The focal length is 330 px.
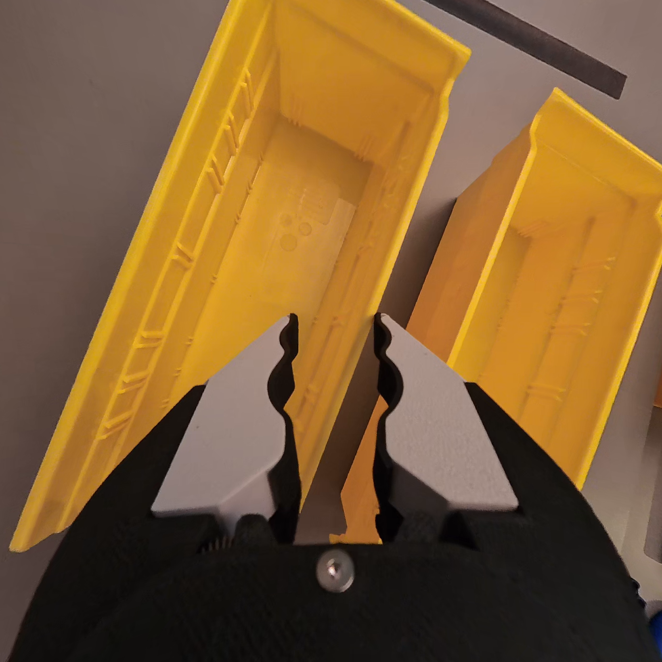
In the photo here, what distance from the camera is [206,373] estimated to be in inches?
9.13

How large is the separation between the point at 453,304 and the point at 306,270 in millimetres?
112

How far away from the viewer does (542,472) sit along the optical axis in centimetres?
6.6

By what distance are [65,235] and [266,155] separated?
0.468 ft

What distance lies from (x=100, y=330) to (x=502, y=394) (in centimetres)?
25.8

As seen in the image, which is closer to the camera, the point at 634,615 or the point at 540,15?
the point at 634,615

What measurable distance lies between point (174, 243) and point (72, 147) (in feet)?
0.464

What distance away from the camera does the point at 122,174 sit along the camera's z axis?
0.227m

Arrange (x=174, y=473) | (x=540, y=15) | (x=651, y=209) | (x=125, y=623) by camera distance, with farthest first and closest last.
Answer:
1. (x=540, y=15)
2. (x=651, y=209)
3. (x=174, y=473)
4. (x=125, y=623)

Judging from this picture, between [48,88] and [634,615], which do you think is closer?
[634,615]

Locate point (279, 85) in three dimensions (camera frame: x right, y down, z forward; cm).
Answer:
(-3.1, -15.3, 21.2)

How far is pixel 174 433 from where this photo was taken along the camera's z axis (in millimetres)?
79

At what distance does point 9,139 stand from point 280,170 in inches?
6.56

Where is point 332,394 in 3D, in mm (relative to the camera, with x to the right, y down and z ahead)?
(1, 30, 149)

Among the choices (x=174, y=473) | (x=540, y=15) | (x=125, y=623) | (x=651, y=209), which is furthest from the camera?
(x=540, y=15)

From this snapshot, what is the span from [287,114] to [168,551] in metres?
0.261

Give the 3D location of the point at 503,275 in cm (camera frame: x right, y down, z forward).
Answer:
(15.1, -4.7, 28.0)

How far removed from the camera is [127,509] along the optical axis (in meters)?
0.062

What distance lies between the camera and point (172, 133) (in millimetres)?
233

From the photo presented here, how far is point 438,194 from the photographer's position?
0.890 feet

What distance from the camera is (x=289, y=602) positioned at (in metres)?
0.045

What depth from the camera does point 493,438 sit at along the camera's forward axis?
0.075 meters
